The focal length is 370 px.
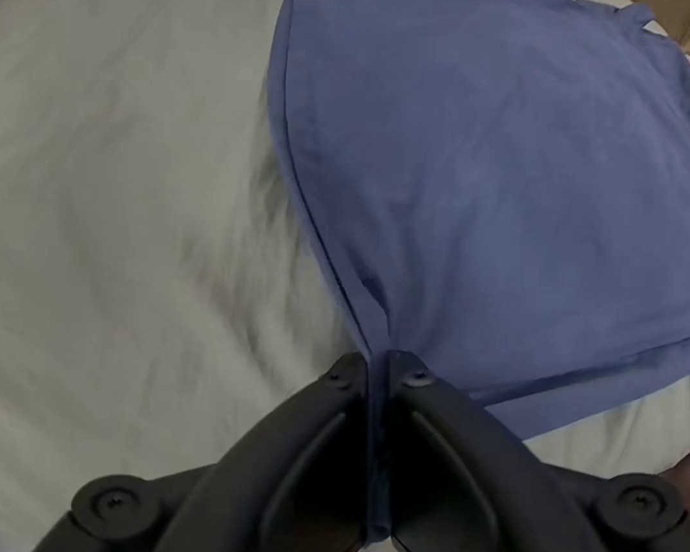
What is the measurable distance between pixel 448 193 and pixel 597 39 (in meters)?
0.363

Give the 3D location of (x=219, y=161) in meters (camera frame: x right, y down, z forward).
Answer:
(-0.075, -0.064, 0.201)

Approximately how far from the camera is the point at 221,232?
18.6cm

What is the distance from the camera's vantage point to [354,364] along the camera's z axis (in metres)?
0.104

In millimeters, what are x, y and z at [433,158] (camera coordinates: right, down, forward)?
(55, -72, 214)

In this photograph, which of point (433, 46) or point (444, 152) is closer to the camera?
point (444, 152)

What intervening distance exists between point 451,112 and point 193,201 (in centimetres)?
17.9

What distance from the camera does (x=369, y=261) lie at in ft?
0.613

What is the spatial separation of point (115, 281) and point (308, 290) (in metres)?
0.101

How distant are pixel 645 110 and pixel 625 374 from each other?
29.3cm

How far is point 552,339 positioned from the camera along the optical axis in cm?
18.3

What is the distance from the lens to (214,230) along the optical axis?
18.6cm

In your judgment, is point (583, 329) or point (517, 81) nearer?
point (583, 329)

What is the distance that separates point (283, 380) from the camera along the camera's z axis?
0.532 feet

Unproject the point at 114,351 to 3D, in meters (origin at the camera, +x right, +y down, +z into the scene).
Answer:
(-0.112, 0.041, 0.157)

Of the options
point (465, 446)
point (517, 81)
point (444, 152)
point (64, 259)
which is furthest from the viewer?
point (517, 81)

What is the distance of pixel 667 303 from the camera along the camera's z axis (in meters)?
0.198

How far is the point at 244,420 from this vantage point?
0.154 meters

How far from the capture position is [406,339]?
0.172m

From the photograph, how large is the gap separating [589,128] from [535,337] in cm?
19.7

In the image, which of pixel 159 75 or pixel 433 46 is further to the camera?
pixel 433 46

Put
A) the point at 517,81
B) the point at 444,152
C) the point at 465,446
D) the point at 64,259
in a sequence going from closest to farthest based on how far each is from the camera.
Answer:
the point at 465,446
the point at 64,259
the point at 444,152
the point at 517,81

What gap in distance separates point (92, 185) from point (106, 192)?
0.014 m
